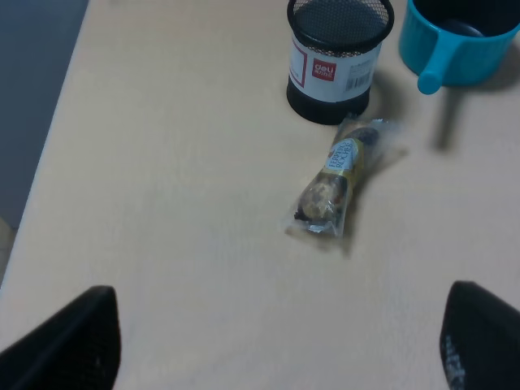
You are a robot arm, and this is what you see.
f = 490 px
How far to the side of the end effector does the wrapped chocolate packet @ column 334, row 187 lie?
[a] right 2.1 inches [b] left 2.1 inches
a
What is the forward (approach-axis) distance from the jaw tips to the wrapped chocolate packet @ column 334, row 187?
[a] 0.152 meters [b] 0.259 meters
b
